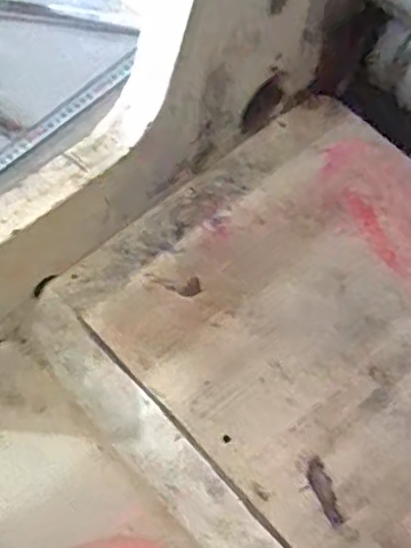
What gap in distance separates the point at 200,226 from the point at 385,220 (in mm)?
230

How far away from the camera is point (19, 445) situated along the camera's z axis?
748mm

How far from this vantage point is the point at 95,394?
2.500ft

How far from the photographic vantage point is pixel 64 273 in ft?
2.62

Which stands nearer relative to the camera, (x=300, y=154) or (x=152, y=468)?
(x=152, y=468)

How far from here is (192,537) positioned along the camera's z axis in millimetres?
699

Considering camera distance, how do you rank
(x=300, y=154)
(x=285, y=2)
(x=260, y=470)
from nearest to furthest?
(x=260, y=470) < (x=285, y=2) < (x=300, y=154)

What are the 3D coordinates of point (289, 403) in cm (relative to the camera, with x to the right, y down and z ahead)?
(9.2, 14.5, 74.1)

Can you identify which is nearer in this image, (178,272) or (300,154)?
(178,272)

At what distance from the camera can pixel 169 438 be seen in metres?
0.72

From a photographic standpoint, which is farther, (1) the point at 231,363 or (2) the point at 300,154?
(2) the point at 300,154

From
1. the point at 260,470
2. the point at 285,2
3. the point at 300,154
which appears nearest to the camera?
the point at 260,470

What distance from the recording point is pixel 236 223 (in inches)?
33.44

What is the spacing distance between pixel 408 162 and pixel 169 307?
0.37 m

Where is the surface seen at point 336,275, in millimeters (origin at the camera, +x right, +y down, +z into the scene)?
(155, 6, 834)

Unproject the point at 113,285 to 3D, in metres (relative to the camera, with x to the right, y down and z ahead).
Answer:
(-0.110, 0.016, 0.795)

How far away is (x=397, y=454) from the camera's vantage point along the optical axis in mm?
724

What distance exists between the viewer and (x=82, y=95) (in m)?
0.78

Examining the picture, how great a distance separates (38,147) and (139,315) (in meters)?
0.22

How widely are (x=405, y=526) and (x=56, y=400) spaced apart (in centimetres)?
41.0

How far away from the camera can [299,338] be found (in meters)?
0.79

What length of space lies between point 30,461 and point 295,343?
13.31 inches

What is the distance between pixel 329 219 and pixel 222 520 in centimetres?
39.2
